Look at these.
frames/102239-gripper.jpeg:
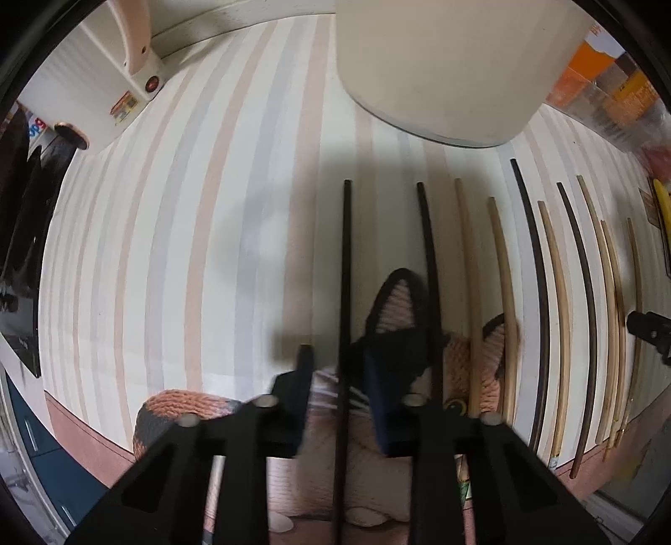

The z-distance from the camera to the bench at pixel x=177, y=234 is 4.9 inches.
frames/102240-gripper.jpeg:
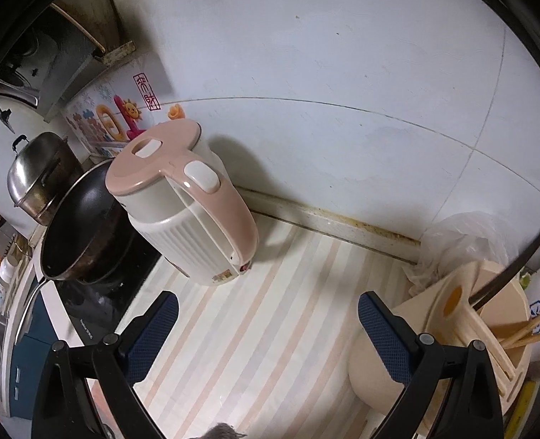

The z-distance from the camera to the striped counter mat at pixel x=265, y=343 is 10.3 inches.
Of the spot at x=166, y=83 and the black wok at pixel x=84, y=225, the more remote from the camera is the black wok at pixel x=84, y=225.
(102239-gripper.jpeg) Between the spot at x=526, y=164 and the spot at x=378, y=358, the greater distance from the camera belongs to the spot at x=526, y=164.
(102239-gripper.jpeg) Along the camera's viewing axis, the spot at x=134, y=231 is 5.0 inches out.
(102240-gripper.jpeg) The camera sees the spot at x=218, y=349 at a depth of 10.4 inches.
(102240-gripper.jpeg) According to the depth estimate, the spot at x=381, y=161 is 8.0 inches from the camera.
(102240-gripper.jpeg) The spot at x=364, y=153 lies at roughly 8.1 inches from the camera.
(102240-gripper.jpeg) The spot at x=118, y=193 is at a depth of 6.5 inches.
